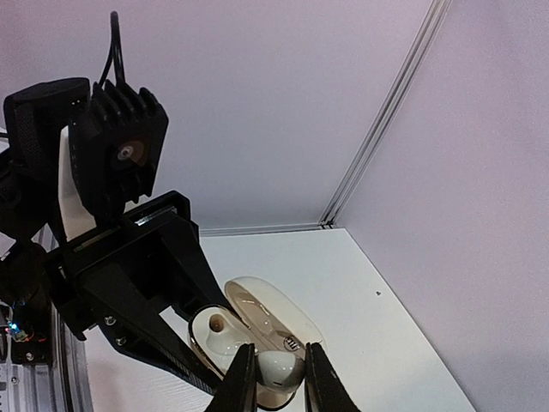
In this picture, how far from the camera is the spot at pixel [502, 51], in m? Estimated at 0.431 m.
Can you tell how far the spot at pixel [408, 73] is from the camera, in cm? The depth is 63.7 cm.
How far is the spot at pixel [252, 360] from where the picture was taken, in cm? Maybe 8.2 cm.
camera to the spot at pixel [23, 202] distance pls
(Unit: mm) Depth: 167 mm.
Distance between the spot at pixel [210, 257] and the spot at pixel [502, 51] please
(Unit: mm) Roughly 775 mm in a straight line.
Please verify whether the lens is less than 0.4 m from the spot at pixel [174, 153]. no
